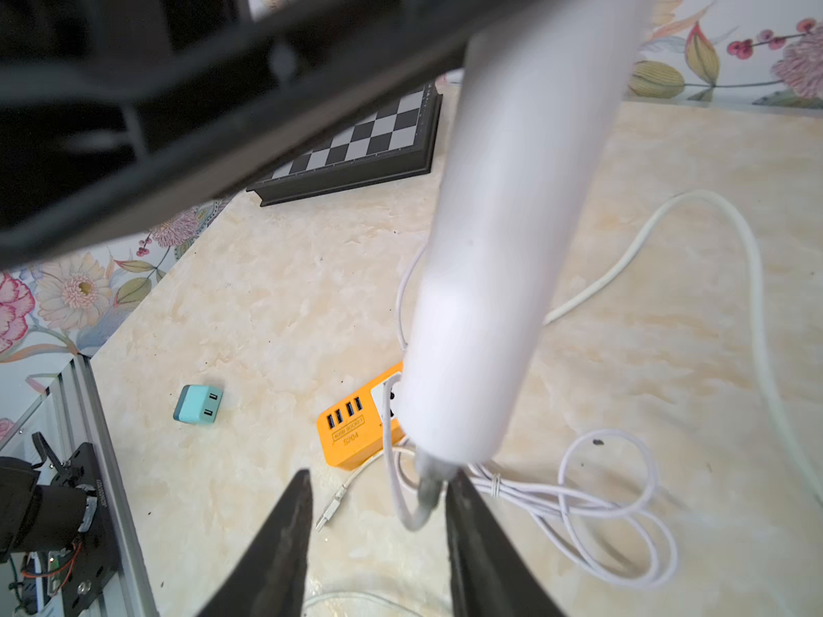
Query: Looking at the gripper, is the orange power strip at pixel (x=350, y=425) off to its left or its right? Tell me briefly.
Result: Left, I think.
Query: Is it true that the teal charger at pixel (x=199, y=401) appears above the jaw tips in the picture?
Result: Yes.
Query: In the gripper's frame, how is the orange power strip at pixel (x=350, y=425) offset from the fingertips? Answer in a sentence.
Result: The gripper should go 28 millimetres left, 151 millimetres down and 170 millimetres forward.
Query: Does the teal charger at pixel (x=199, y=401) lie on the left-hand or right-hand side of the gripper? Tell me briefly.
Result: The teal charger at pixel (x=199, y=401)? left.
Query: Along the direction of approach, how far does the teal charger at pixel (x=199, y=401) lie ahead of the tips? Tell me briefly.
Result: Roughly 258 millimetres ahead of the tips.
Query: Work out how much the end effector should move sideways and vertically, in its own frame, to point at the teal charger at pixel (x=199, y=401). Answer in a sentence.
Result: The alignment correction needed for the teal charger at pixel (x=199, y=401) in the gripper's frame is 220 millimetres left and 207 millimetres down.
